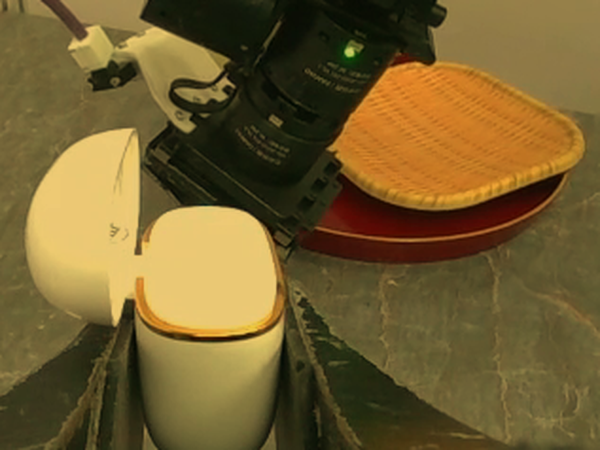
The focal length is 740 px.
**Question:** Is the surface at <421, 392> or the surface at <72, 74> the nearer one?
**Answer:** The surface at <421, 392>.

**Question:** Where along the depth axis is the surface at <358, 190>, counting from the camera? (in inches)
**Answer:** 22.6 in.

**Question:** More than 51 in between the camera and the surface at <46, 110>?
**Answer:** No.

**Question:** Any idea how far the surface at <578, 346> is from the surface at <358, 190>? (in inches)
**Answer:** 7.5 in.

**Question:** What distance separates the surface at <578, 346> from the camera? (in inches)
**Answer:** 18.5 in.

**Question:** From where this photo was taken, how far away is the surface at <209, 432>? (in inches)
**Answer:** 4.2 in.

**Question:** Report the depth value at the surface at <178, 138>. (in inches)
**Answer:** 15.5 in.

